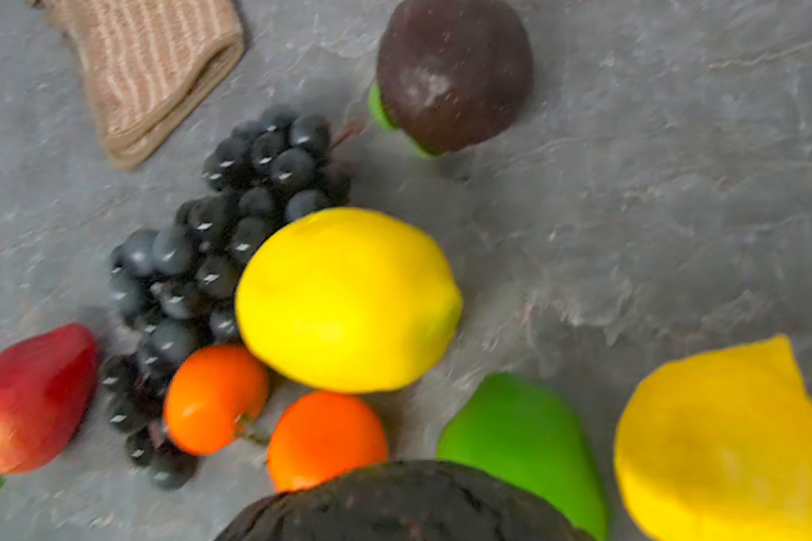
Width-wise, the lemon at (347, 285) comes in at 76 millimetres.
